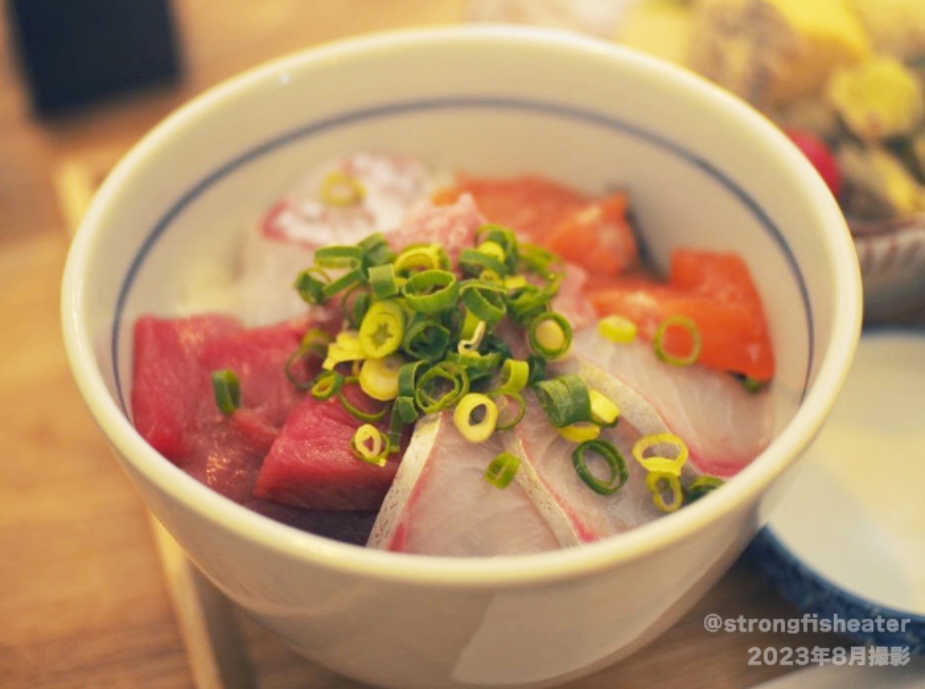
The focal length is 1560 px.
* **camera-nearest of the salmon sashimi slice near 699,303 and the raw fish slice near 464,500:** raw fish slice
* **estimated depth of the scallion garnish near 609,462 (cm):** 25
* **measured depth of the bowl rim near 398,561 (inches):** 8
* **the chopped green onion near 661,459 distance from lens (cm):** 24
